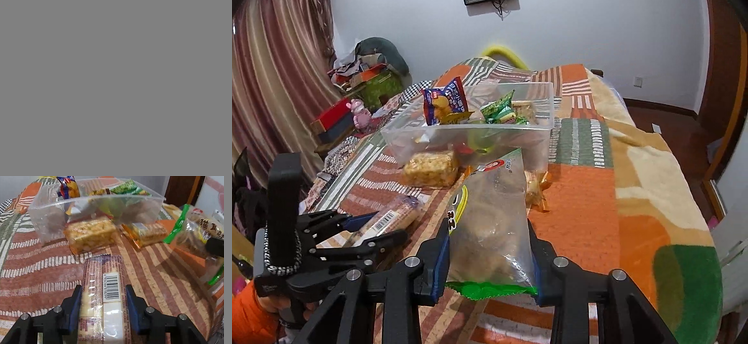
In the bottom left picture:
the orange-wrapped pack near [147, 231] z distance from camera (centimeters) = 18.1
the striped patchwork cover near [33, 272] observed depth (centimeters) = 15.4
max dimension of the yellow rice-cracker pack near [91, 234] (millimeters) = 75
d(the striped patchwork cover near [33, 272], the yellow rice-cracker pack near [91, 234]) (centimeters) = 10.7
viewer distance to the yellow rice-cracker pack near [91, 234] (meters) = 0.159
